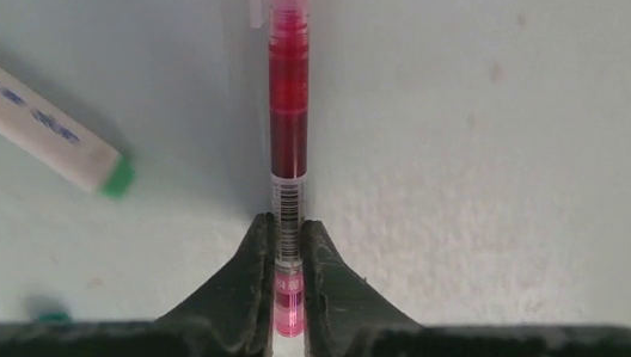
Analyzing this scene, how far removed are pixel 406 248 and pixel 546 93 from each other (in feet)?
0.20

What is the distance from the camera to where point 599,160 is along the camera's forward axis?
16.3cm

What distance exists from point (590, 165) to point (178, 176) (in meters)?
0.13

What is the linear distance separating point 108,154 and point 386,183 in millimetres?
78

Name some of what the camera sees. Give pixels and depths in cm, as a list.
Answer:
- red pen (289, 106): 12.5 cm

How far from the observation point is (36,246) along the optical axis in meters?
0.14

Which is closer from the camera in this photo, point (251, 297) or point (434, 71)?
point (251, 297)

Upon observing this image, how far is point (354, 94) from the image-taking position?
0.14 metres

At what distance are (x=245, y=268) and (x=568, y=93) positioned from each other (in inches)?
4.22

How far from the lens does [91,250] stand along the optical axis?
5.71 inches

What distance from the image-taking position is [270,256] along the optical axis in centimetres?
11.0

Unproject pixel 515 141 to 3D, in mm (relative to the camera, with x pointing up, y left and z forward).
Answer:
(11, -59, 154)

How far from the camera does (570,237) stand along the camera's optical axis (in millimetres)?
176

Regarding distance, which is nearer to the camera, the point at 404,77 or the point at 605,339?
the point at 605,339

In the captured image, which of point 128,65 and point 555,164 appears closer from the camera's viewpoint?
point 128,65

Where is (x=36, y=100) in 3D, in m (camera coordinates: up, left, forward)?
(0.019, 0.068, 0.122)

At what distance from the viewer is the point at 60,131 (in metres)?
0.13

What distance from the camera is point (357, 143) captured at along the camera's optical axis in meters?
0.14
